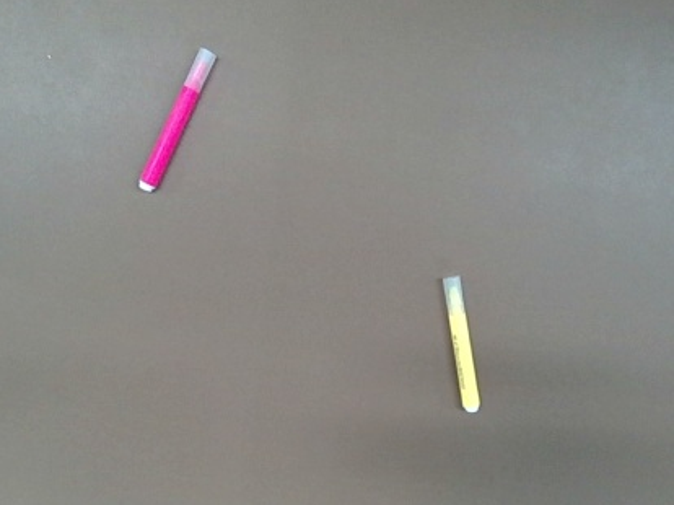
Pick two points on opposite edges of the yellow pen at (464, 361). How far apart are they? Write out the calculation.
Actual size: about 13.2 cm
Edges: (451, 277), (472, 410)
Size in pixels = sqrt((472 - 451)^2 + (410 - 277)^2) = 135 px
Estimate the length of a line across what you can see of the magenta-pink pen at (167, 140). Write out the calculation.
Actual size: about 13.6 cm
Edges: (145, 191), (209, 50)
Size in pixels = sqrt((209 - 145)^2 + (191 - 50)^2) = 155 px
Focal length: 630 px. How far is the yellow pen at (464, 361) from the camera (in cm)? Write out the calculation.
Depth = focal length * actual size / size in pixels = 630 * 13.2 / 135 = 61.6 cm
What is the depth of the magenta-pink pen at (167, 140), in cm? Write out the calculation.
Depth = focal length * actual size / size in pixels = 630 * 13.6 / 155 = 55.3 cm
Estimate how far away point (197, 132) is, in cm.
56.8
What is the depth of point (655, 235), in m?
0.578
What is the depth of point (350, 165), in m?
0.571
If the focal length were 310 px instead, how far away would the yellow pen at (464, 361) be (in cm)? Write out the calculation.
Depth = focal length * actual size / size in pixels = 310 * 13.2 / 135 = 30.3 cm
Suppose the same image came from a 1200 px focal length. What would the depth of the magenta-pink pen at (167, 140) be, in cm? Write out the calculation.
Depth = focal length * actual size / size in pixels = 1200 * 13.6 / 155 = 105.3 cm
